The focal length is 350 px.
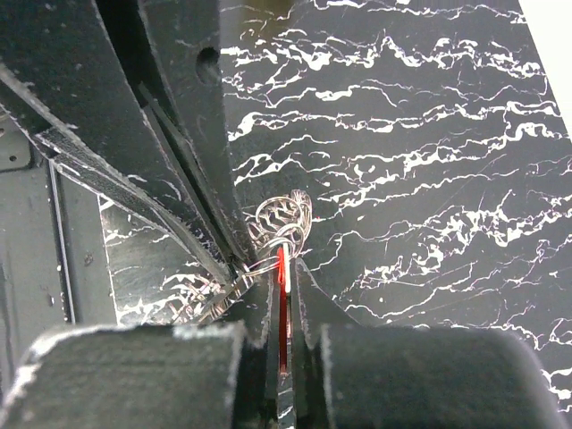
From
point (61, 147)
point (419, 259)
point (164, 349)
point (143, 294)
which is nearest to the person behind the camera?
point (164, 349)

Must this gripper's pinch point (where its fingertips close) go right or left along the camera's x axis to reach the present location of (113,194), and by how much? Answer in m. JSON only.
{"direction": "left", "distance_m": 0.063}

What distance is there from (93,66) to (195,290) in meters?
0.329

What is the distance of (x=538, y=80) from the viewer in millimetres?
576

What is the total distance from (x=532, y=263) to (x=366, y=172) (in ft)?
0.914

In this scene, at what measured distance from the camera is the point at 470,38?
0.555 m

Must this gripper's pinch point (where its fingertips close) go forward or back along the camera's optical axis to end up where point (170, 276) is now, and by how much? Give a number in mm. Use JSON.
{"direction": "forward", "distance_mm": 219}

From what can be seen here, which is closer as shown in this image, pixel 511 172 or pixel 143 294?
pixel 143 294

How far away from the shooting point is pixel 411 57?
20.24 inches

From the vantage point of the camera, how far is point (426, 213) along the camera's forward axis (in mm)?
465

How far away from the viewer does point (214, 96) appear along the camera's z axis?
0.298 feet

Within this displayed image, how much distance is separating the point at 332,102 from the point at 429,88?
160mm

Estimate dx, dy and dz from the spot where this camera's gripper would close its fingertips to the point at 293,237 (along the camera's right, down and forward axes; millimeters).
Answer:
(6, 3, 256)

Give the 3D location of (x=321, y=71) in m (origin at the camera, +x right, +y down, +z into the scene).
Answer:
(0.043, -0.198, 0.468)

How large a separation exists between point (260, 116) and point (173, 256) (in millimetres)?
197

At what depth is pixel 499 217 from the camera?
0.496 metres

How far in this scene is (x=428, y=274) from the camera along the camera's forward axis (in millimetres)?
447

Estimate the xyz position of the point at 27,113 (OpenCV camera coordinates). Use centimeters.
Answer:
(-7.4, -3.0, 9.7)

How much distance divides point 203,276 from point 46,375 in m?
0.356

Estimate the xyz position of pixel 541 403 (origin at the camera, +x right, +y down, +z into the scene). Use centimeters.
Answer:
(2.2, 1.6, 3.0)

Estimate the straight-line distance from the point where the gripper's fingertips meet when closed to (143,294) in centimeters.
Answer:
26.3

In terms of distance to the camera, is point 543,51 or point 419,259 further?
point 543,51

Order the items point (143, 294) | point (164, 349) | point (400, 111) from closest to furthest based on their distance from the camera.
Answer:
point (164, 349), point (143, 294), point (400, 111)

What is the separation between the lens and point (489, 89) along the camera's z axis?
543 millimetres

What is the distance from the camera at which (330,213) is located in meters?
0.429

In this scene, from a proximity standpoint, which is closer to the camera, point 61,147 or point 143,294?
point 61,147

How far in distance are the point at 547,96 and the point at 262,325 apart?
27.27 inches
